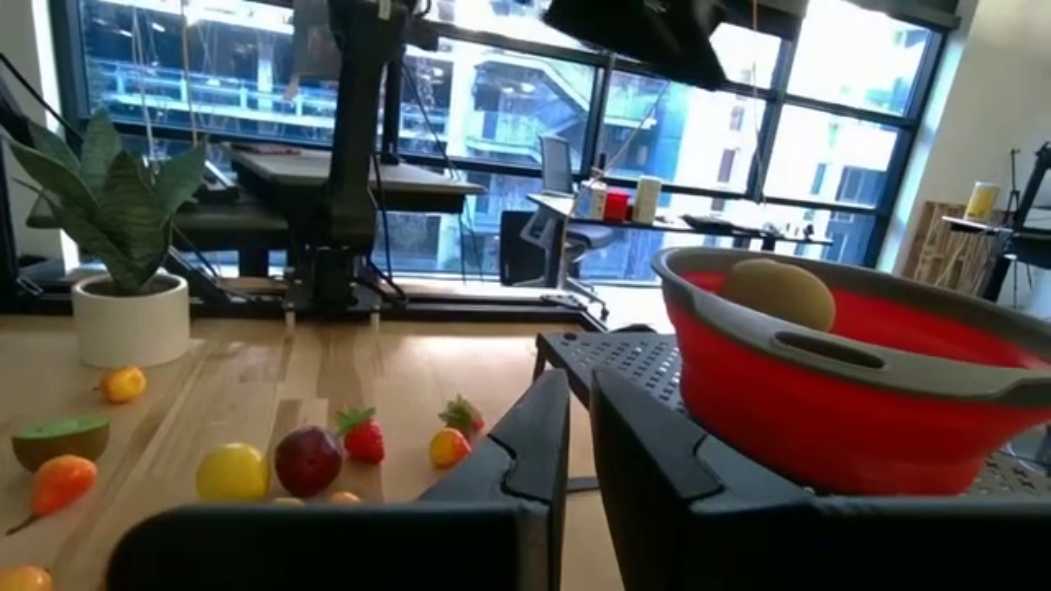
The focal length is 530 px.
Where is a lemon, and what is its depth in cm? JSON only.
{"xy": [232, 470], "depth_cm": 35.1}
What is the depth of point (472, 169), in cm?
349.3
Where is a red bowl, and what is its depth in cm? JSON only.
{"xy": [874, 409], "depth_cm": 19.7}
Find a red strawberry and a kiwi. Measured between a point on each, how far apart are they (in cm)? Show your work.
Red strawberry: at (358, 427), depth ≈ 43.9 cm
Kiwi: at (71, 435), depth ≈ 36.2 cm
Gap in the image plane ≈ 17.4 cm
Depth gap = 43.9 − 36.2 = 7.7 cm
Distance = √(gap in the image plane² + depth gap²) = √(17.4² + 7.7²) = 19.0 cm
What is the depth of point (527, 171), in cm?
356.8
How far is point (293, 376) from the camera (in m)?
0.559
